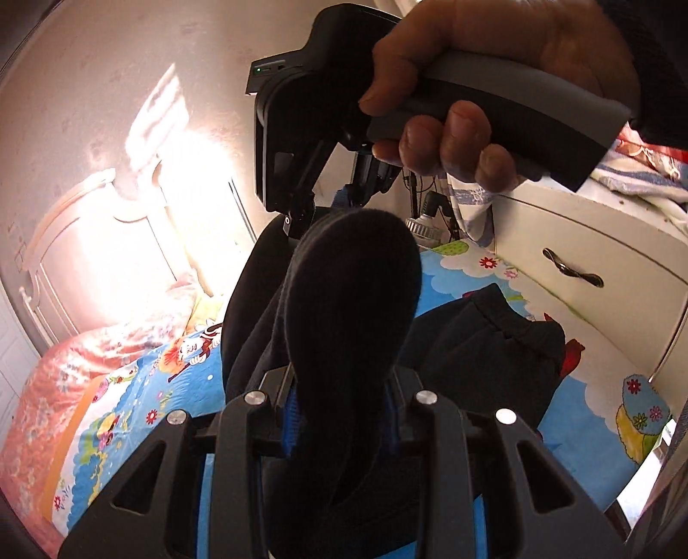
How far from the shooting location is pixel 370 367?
0.082 m

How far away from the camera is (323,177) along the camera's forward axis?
855 millimetres

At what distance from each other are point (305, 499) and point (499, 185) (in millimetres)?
133

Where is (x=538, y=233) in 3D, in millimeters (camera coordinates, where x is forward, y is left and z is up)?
(337, -317, 80)

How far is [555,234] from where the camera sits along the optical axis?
0.297 metres

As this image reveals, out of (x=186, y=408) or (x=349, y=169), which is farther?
(x=349, y=169)

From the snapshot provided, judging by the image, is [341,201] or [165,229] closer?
[341,201]

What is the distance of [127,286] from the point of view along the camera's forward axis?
84.7 cm

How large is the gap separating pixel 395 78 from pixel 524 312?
40.3cm

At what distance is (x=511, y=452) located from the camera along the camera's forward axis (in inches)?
1.93

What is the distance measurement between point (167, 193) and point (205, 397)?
28.73 inches

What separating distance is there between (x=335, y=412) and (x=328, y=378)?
1.3 centimetres

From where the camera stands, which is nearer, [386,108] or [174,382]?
[386,108]

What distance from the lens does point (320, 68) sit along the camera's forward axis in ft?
0.242

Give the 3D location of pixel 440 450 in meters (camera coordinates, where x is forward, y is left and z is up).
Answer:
(0.054, -0.025, -0.042)

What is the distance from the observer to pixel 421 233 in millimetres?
666

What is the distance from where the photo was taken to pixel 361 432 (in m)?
0.082
